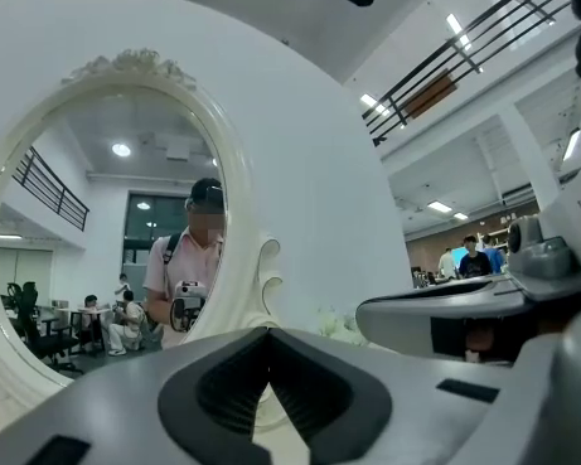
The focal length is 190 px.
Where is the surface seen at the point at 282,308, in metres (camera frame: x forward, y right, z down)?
(0.257, -0.009, 0.107)

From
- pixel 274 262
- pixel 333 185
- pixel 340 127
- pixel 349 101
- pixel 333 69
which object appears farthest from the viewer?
pixel 333 69

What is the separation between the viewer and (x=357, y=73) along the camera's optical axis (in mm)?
3545

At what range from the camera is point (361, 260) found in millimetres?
421

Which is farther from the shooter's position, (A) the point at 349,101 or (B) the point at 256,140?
(A) the point at 349,101

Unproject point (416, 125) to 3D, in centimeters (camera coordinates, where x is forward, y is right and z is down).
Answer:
(214.4, 170.5, -141.5)

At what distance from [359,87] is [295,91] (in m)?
4.80

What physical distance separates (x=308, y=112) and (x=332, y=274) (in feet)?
1.46

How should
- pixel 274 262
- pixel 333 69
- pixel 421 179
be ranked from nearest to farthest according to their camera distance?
pixel 274 262, pixel 421 179, pixel 333 69

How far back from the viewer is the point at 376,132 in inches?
118.47

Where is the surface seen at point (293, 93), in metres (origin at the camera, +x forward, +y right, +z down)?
(0.488, 0.016, -0.406)

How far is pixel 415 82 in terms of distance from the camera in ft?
7.57

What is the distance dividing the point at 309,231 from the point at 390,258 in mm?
307

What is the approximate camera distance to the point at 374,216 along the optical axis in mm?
526

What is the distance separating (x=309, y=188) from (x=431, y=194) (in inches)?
177.51

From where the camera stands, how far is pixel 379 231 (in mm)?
517

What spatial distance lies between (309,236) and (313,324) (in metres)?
0.15

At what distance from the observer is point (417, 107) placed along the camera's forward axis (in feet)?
7.41

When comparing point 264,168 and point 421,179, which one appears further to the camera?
point 421,179

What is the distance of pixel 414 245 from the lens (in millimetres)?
5234

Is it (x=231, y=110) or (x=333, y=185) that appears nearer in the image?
(x=231, y=110)

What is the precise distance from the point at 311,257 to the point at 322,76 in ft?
2.75

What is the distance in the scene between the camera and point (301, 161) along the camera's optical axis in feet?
1.31
